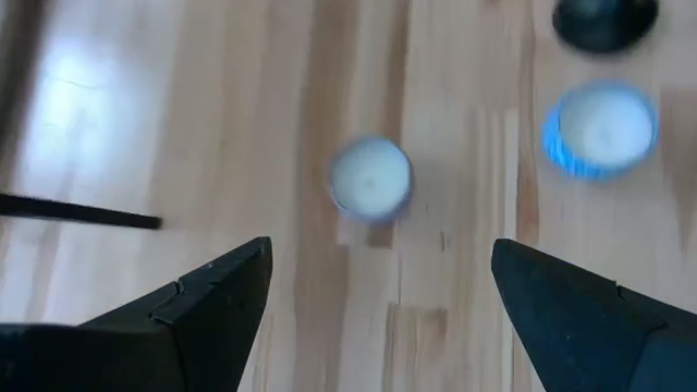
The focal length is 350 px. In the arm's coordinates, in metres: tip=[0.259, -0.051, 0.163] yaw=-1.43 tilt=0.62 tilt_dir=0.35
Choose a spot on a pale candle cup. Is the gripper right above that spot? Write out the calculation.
Pale candle cup: pixel (371, 167)
Spot straight below the gripper: (398, 278)
Error right in the image ≈ -0.015 m
Error up in the image ≈ 0.078 m
Image right, in the arm's axes = (cos(yaw), sin(yaw)) = (cos(-1.43), sin(-1.43)) = (0.140, -0.990)
Image up, in the arm's axes = (-sin(yaw), cos(yaw)) = (0.990, 0.140)
Move = error right × image right + error up × image up = -0.015 × (0.140, -0.990) + 0.078 × (0.990, 0.140) = (0.075, 0.026) m
New position = tip + move = (0.259, -0.051) + (0.075, 0.026) = (0.334, -0.025) m
Distance to move = √(0.075² + 0.026²) = 0.079 m
Lined up (within 0.02 m)? 0.079 ≥ 0.02, so no
